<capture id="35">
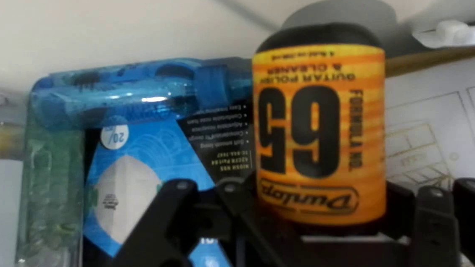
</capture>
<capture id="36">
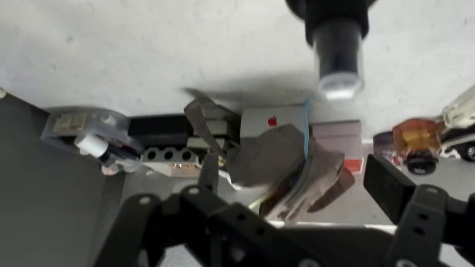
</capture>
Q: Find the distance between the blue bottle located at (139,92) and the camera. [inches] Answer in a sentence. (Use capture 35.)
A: The camera is 6.3 inches from the blue bottle located at (139,92).
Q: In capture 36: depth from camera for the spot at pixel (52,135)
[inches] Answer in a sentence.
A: The depth is 17.5 inches.
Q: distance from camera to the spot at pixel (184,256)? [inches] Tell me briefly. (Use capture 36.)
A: About 21.7 inches.
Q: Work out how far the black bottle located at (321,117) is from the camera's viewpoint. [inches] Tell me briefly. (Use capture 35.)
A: Around 4.3 inches.
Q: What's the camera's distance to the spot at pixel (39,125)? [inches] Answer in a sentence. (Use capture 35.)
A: I'd say 7.3 inches.
